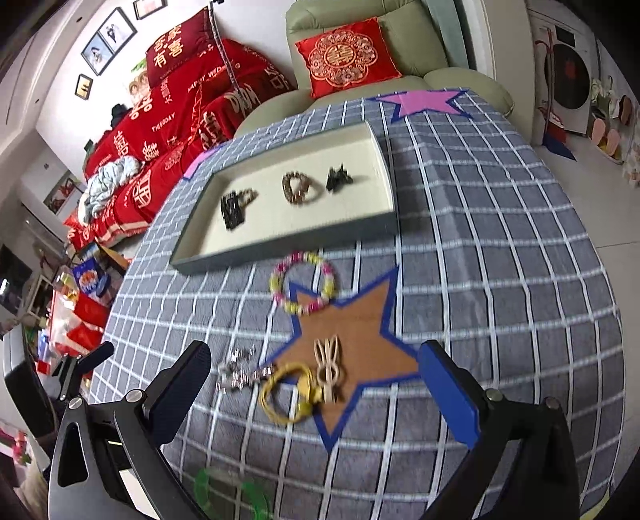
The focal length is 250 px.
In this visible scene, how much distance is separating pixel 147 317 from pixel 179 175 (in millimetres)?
1125

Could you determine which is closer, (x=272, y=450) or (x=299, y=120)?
(x=272, y=450)

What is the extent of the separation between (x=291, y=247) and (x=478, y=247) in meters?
0.187

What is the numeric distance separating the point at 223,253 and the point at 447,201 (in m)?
0.254

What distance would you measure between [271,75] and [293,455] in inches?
70.05

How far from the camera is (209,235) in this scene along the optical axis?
35.0 centimetres

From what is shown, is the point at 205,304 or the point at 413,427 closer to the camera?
the point at 413,427

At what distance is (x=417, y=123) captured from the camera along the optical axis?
12.89 inches

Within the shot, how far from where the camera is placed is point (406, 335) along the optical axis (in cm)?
18.0

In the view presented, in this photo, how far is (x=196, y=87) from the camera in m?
1.181

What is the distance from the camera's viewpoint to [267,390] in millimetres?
194

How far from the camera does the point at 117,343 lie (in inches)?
12.60

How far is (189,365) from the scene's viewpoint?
86 mm

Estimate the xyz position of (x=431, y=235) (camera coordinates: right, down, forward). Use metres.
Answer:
(0.114, -0.036, 0.217)

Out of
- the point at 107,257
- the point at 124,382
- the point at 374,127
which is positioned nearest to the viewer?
the point at 124,382

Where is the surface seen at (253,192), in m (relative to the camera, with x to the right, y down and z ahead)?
(-0.091, -0.123, 0.352)

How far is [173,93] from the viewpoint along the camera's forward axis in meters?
1.215

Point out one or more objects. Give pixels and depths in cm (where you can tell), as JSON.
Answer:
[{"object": "bench", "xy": [499, 239], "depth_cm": 18.5}, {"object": "yellow ring", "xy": [286, 393]}, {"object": "cream clip", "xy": [328, 369], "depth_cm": 18.5}, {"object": "bead bracelet", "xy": [302, 286]}, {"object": "brown star", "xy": [352, 332], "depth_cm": 19.8}, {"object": "tray", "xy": [288, 248], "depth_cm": 25.6}]
